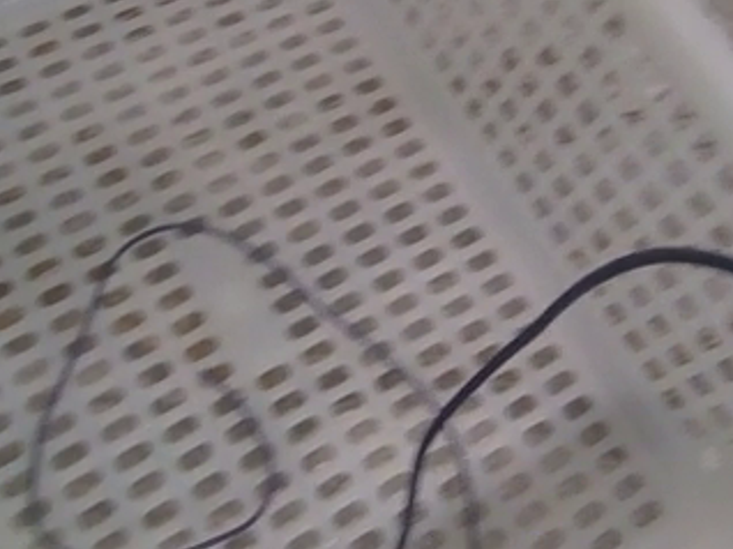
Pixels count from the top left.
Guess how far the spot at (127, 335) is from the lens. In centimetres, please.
That's 29.0 centimetres.

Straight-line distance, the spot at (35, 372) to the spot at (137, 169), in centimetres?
7.2 centimetres or so.

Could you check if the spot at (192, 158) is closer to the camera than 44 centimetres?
yes

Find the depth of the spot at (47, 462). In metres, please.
I'd estimate 0.277 metres.

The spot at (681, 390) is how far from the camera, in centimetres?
Depth: 27.7 centimetres.

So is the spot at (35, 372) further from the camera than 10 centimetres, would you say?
yes

